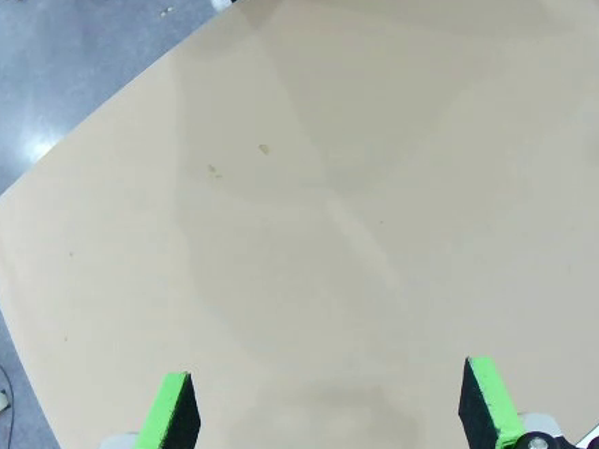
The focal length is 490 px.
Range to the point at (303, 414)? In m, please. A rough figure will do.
0.41 meters
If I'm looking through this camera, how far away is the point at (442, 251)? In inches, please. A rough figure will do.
16 inches
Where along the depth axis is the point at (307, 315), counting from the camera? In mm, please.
430 millimeters
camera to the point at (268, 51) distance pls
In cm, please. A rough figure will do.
51 centimeters
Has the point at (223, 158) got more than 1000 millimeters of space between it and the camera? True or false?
false
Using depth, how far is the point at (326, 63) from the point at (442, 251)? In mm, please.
223 millimeters
